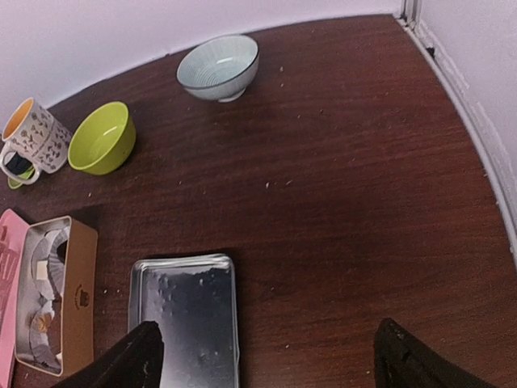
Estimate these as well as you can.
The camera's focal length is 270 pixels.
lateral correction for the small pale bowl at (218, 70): left
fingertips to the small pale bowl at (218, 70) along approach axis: 33 cm
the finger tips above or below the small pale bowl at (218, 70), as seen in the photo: below
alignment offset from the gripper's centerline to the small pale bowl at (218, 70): left 7 cm, up 10 cm
